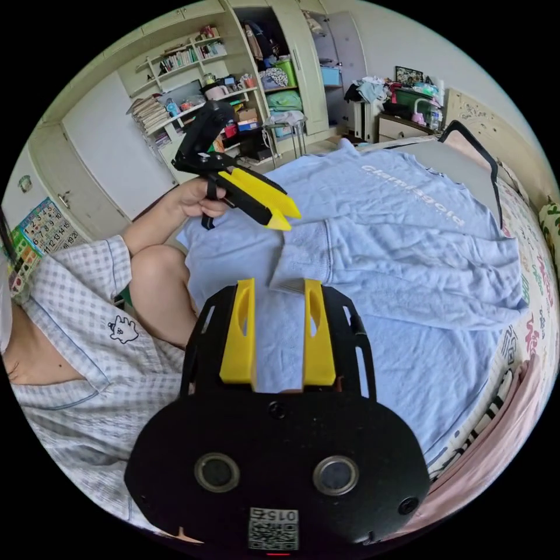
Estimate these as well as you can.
The estimated depth of the spot at pixel [318, 203] from the camera is 28 cm.
Measured from the camera, the spot at pixel [306, 149] is 165 cm away.
Of the spot at pixel [275, 349] and the spot at pixel [331, 309], the one nearer the lens is the spot at pixel [331, 309].
Measured in 3D, the distance from the spot at pixel [309, 366] to the spot at pixel [331, 309] is 4 cm.
